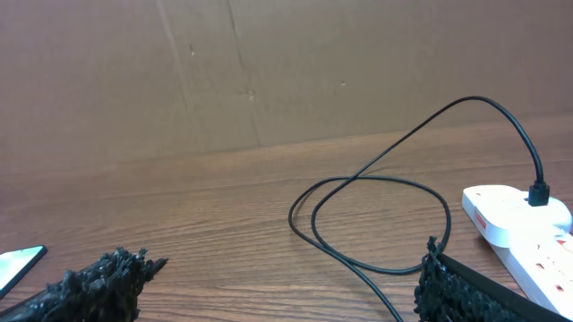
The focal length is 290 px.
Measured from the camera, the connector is 0.263 metres away.
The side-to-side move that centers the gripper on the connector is 0.232 metres right.
